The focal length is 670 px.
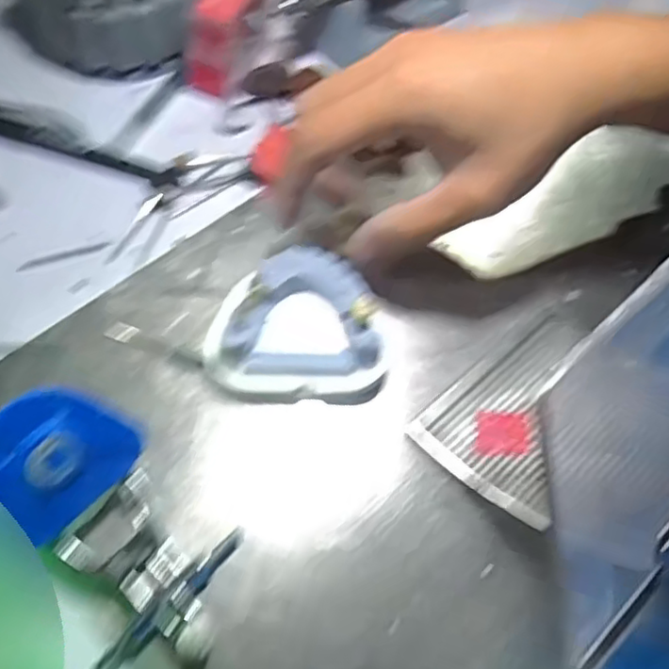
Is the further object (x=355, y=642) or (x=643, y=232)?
(x=643, y=232)

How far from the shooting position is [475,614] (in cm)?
26.8

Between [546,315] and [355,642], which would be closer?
[355,642]

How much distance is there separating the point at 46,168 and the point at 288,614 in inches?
10.48

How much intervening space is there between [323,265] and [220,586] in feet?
0.487

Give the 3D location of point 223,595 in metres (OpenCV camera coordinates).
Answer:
(-0.045, 0.105, 0.266)

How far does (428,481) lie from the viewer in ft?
0.950

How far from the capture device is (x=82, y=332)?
1.033 feet

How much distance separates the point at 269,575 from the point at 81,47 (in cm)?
30.9

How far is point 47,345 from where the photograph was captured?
0.309 m

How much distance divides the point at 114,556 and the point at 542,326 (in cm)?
22.2

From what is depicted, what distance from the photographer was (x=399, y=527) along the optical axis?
0.285 m

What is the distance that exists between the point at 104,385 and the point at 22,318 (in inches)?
2.23

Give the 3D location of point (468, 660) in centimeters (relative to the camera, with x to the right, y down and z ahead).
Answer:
(5.1, 12.6, 26.0)

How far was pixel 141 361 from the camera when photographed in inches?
12.13

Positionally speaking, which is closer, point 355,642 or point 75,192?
point 355,642

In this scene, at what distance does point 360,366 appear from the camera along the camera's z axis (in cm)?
30.1

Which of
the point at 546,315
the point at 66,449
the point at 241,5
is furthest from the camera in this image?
the point at 241,5

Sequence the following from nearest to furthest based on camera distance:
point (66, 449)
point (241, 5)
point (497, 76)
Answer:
1. point (66, 449)
2. point (497, 76)
3. point (241, 5)

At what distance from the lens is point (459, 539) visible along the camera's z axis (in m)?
0.280

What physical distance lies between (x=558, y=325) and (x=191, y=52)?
25.8 cm

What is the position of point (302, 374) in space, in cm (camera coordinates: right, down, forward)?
(-1.5, 1.8, 29.9)

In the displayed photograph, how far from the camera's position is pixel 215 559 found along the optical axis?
0.266 meters
